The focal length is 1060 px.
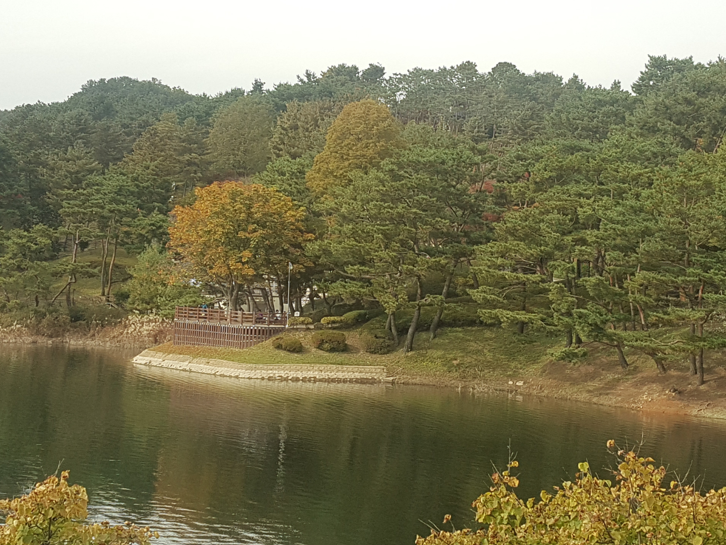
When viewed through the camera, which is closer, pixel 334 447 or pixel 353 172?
pixel 334 447

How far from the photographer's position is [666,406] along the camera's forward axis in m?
33.5

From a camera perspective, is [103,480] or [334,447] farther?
[334,447]

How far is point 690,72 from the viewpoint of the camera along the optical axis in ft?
176

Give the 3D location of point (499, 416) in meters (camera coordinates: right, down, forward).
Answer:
(4.06, 4.25, 31.56)

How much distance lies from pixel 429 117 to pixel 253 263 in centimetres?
3627

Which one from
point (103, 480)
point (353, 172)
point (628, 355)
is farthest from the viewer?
point (353, 172)

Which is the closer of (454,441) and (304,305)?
(454,441)

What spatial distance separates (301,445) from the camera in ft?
85.8

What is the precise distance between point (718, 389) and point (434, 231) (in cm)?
1303

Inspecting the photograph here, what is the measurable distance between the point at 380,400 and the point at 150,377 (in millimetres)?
8810

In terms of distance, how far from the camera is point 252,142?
215 ft

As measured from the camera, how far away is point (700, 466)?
24605 millimetres

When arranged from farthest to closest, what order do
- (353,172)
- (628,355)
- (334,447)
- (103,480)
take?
(353,172) > (628,355) > (334,447) > (103,480)

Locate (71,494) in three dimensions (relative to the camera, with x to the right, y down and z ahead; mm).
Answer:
(-2682, 2035, 9889)

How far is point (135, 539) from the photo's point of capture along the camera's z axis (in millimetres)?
10726

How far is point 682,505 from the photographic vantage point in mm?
8100

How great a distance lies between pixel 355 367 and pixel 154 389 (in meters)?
7.86

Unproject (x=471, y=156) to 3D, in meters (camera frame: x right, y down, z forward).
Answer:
(4.43, -4.74, 42.73)

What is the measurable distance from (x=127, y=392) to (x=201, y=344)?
863cm

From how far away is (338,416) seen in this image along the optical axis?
30950 millimetres

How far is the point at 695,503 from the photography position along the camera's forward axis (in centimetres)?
807

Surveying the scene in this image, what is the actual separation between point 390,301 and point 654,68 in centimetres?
3806
